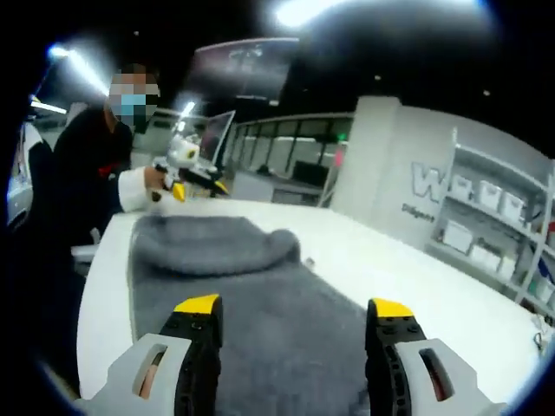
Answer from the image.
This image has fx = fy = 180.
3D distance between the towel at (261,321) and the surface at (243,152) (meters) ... 6.34
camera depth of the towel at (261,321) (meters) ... 0.21
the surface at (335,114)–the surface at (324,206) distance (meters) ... 2.25
